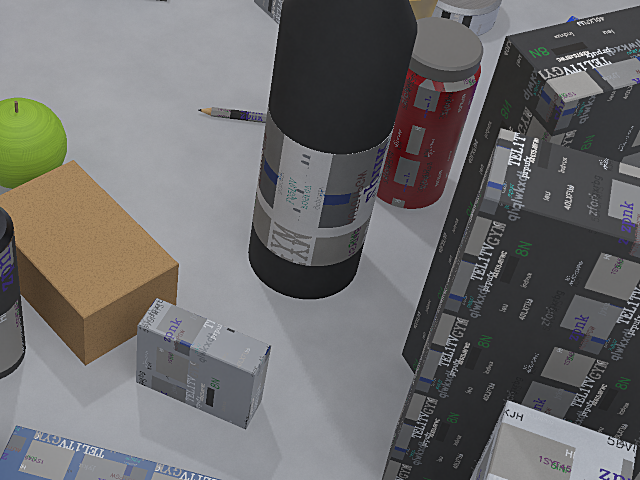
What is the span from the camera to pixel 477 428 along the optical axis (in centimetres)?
66.4

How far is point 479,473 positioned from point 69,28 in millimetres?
622

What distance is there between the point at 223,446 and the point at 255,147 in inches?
11.64

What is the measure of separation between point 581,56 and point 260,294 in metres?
0.338

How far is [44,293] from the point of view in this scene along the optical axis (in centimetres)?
77.6

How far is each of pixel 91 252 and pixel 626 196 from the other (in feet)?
1.277

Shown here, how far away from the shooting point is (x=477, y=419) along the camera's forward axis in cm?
65.8

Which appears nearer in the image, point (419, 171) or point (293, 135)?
point (293, 135)

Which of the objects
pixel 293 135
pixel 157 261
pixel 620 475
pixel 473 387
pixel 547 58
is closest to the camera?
pixel 620 475

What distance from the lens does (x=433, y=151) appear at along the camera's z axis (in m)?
0.873

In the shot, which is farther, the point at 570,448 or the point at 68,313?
the point at 68,313

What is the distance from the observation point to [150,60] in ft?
3.311

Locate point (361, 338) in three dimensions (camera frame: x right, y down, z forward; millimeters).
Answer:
(31, 74, 832)

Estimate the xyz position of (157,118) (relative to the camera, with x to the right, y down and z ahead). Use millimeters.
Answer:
(-140, -105, 960)

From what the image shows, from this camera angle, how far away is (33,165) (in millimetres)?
845

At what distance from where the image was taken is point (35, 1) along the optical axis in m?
1.042

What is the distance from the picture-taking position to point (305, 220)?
2.574 feet
